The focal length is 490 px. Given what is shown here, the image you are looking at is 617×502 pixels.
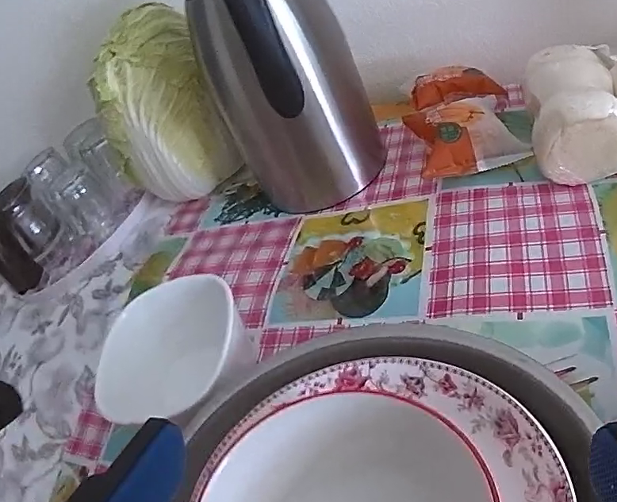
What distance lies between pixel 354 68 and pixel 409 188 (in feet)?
0.379

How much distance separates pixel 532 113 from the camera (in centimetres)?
35.9

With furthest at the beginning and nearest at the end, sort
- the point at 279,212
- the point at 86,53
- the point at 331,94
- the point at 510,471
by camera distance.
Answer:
the point at 86,53
the point at 279,212
the point at 331,94
the point at 510,471

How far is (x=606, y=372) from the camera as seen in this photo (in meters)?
0.231

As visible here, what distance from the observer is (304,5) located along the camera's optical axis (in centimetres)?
34.2

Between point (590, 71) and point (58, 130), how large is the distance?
0.738 m

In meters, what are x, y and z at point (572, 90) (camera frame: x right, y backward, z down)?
(0.187, -0.304, -0.121)

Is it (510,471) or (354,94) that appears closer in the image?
(510,471)

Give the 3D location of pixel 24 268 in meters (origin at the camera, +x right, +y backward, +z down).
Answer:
(-0.357, -0.536, 0.017)

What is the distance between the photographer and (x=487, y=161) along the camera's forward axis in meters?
0.367

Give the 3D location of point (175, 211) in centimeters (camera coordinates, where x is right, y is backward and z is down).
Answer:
(-15.3, -54.3, -4.5)

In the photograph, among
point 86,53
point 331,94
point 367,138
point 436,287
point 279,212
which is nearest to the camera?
point 436,287

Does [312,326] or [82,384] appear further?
[82,384]

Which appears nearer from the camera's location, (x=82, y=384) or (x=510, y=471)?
(x=510, y=471)

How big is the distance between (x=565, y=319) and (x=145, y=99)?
38.8 cm

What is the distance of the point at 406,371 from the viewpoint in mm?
230

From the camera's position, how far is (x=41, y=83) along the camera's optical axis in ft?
2.103

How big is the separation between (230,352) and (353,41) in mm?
391

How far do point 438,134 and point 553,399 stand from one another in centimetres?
25.0

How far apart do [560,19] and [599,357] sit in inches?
14.98

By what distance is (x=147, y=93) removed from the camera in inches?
16.32

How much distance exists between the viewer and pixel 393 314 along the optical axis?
32.1 cm

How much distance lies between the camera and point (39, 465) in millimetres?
355
